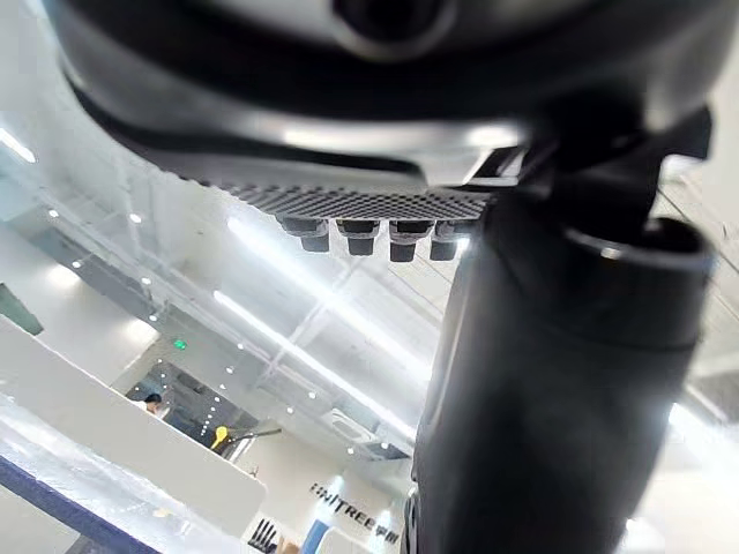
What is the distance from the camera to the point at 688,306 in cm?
4.1

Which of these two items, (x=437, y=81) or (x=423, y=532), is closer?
(x=437, y=81)

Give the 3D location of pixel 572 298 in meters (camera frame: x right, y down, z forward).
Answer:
(0.025, 0.000, 0.045)

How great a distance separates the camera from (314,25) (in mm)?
36

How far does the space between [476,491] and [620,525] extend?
0.020 metres

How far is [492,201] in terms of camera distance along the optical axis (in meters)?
0.051

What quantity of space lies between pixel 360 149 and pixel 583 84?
0.027 metres

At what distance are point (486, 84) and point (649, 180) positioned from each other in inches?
0.93

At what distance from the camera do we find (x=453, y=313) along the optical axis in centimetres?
5.9

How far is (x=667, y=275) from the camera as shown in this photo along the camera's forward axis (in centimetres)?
4.1

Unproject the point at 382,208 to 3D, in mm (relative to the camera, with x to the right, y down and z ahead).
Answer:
(0, -19, 73)

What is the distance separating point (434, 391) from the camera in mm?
62

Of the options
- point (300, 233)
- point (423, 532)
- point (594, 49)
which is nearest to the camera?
point (594, 49)

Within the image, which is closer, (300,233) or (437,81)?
(437,81)

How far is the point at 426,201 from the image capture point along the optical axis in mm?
61

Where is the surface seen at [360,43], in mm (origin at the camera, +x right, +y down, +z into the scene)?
(-3, -27, 37)

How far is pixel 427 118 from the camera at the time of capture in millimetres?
42

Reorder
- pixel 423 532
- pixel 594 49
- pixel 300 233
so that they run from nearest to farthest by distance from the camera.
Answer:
pixel 594 49 < pixel 423 532 < pixel 300 233

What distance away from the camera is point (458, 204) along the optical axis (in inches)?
2.41

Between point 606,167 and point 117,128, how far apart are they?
2.53 inches

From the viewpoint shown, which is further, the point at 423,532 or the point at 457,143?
the point at 423,532
